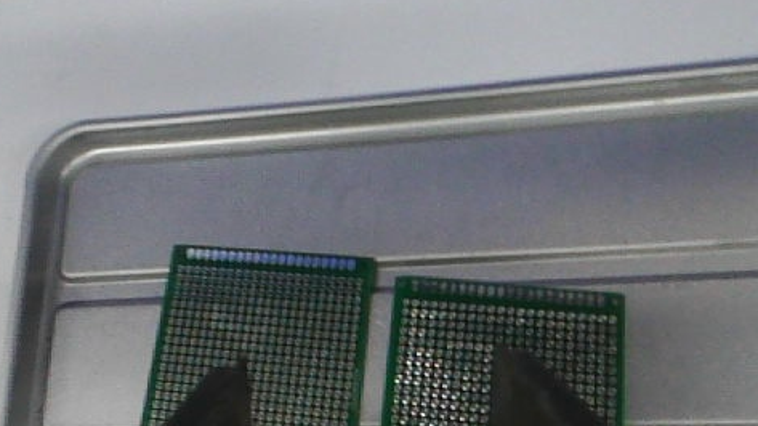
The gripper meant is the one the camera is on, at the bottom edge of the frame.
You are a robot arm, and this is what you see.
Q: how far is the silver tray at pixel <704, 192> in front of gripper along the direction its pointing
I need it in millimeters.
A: ~101 millimeters
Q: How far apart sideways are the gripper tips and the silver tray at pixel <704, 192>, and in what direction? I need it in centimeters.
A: 8.9 centimeters right
